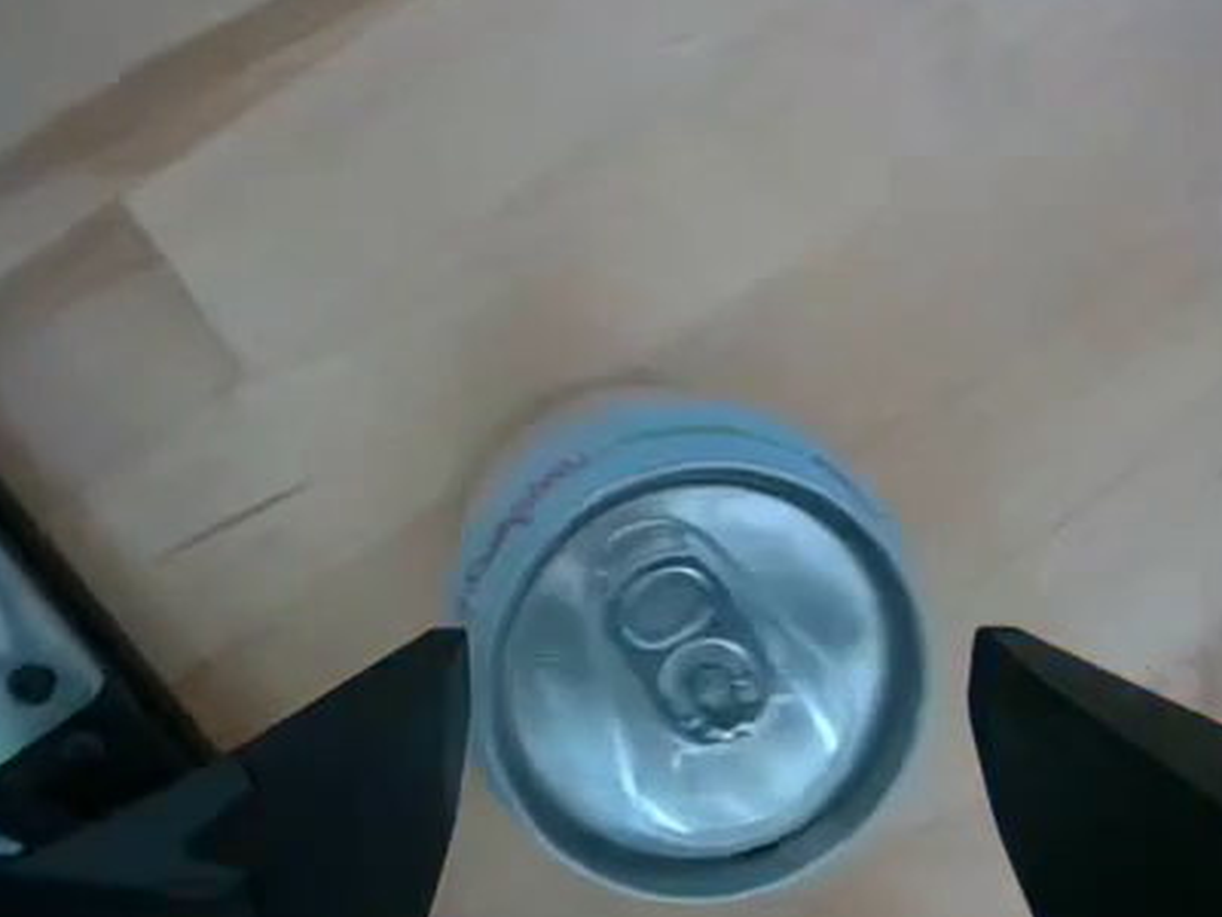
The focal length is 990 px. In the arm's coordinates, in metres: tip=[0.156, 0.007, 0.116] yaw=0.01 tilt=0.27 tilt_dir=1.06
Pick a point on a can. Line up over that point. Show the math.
Can: pixel (685, 609)
Going straight down, the gripper lands at: (642, 585)
Gap right in the image ≈ 0.007 m
Gap up in the image ≈ -0.004 m
Image right, in the arm's axes = (cos(yaw), sin(yaw)) = (cos(0.01), sin(0.01)) = (1.000, 0.010)
Image up, in the arm's axes = (-sin(yaw), cos(yaw)) = (-0.010, 1.000)
Move = gap right · image right + gap up · image up = 0.007 · (1.000, 0.010) + (-0.004) · (-0.010, 1.000) = (0.007, -0.004) m
New position = tip + move = (0.156, 0.007) + (0.007, -0.004) = (0.163, 0.003) m
Length of the move = √(0.007² + (-0.004)²) = 0.008 m
Lined up before moving (within 0.02 m)? 0.008 < 0.02, so yes
